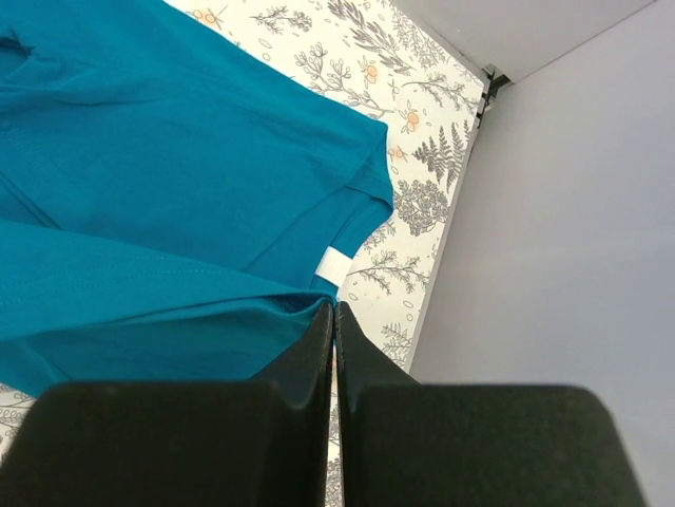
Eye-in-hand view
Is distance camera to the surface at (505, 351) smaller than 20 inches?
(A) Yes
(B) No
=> (A) Yes
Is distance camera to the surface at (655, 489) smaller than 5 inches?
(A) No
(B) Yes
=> (A) No
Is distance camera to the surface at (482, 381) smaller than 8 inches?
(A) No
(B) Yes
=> (A) No
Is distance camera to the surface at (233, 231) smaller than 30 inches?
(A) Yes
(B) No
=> (A) Yes
